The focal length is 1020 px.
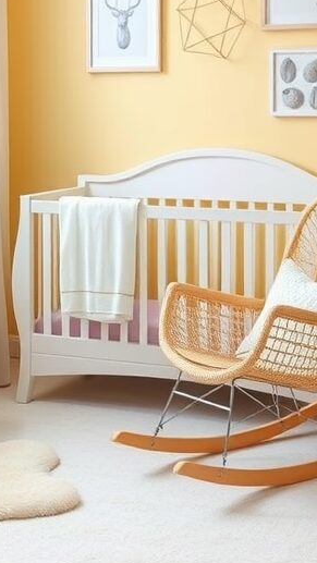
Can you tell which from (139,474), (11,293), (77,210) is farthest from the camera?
(11,293)

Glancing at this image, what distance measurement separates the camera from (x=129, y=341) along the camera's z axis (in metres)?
3.86

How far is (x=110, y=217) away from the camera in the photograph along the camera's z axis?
3.78 meters

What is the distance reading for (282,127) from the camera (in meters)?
4.03

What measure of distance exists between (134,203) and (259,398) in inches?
36.2

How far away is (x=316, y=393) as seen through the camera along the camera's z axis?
3.53 meters

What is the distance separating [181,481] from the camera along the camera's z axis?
312 cm

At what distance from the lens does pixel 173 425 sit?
3683 millimetres

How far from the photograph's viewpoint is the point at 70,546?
267 centimetres

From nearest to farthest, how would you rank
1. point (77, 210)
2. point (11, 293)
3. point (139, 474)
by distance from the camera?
point (139, 474)
point (77, 210)
point (11, 293)

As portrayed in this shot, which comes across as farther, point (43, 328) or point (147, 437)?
point (43, 328)

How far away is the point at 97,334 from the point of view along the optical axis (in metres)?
3.90

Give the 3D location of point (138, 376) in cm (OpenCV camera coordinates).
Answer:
(-7, 36, 395)

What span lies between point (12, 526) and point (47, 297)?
1.31m

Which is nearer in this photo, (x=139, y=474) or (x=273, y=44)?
(x=139, y=474)

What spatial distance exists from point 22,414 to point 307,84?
1.67 meters

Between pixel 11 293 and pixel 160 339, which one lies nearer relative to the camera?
pixel 160 339

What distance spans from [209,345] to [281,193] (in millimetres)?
838

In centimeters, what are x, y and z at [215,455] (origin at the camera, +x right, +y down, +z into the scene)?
(18, 55, 332)

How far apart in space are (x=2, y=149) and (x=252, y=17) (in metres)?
1.16

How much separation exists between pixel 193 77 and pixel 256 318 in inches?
46.4

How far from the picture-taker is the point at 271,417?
3762 mm

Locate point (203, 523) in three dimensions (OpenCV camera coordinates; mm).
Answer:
(121, 649, 2820)
